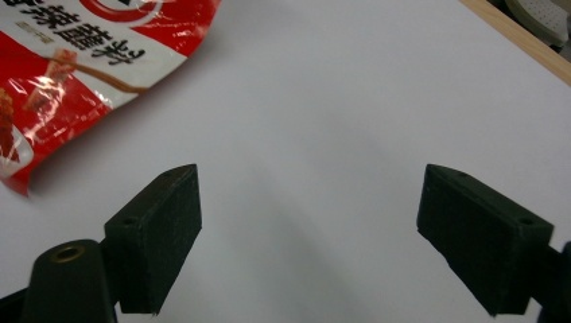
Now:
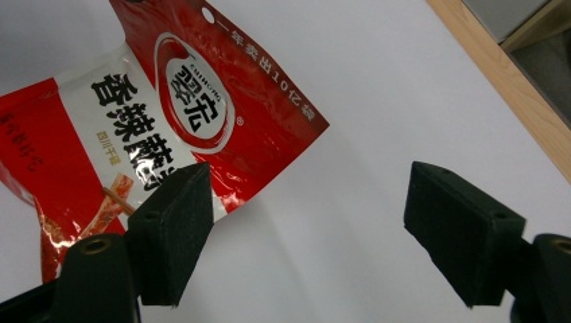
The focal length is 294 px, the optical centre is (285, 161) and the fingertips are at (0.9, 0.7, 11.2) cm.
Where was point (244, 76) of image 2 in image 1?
out of view
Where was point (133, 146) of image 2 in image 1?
[64, 32]
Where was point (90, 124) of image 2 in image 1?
[5, 17]
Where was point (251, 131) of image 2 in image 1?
out of view
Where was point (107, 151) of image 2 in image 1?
[34, 34]
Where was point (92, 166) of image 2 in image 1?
[23, 46]
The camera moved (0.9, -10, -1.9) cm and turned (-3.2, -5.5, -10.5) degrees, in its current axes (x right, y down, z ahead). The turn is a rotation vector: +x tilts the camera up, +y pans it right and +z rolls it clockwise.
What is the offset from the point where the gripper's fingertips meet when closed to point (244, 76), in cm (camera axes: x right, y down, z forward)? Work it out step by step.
Same point in image 1: out of view, so can't triangulate
Estimated depth ~ 15.7 cm
Right of the camera = (x - centre x) * depth / focal length = (244 - 285) * 15.7 / 294 = -2.2 cm
Down from the camera = (y - centre y) * depth / focal length = (76 - 161) * 15.7 / 294 = -4.5 cm
Offset = (right, down, depth) - fingertips = (-2.2, -4.5, 15.7) - (0.9, 0.7, 11.2) = (-3.1, -5.2, 4.5) cm
Would the fingertips close on that exact spot? no
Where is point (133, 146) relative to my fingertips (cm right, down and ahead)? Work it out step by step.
Same point in image 1: (64, 32)
Lens distortion: small
Without the rotation = (64, 32) rotated by (3.2, 5.5, 10.5) degrees = (127, -14)
Disparity in y = -14 - 146 = -160 px
Pixels from centre = -14 - 161 = -175 px
Depth = (focal length * move down - pixels from centre * move ahead) / disparity = (294 * (-10) - (-175) * (-1.9)) / (-160) = (-2940 - 332.5) / (-160) = -3272.5 / (-160) = 20.5 cm
Right of the camera = (x - centre x) * depth / focal length = (133 - 285) * 20.5 / 294 = -10.6 cm
Down from the camera = (y - centre y) * depth / focal length = (146 - 161) * 20.5 / 294 = -1.0 cm
Offset = (right, down, depth) - fingertips = (-10.6, -1.0, 20.5) - (0.9, 0.7, 11.2) = (-11.5, -1.7, 9.3) cm
Would the fingertips close on that exact spot? no
